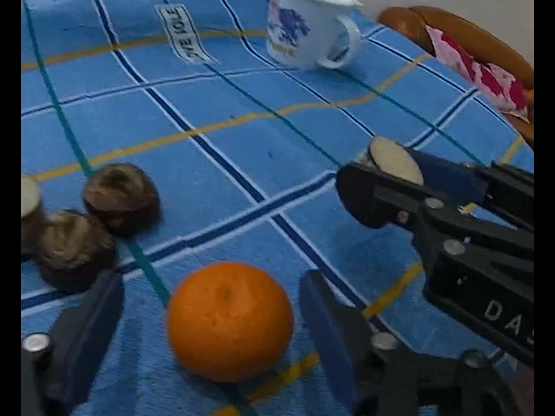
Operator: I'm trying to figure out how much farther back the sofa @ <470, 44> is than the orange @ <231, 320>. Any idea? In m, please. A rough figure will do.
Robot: Approx. 2.01 m
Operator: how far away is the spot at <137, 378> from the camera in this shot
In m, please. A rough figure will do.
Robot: Approx. 0.11 m
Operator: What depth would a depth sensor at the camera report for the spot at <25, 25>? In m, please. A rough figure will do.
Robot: Approx. 0.22 m
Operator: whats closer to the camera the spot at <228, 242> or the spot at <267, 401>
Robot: The spot at <267, 401>
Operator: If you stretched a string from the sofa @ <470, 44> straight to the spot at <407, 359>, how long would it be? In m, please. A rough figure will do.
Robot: Approx. 2.89 m
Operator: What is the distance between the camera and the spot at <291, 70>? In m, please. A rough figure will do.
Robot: Approx. 0.35 m
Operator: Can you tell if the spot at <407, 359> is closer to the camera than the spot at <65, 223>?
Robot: Yes
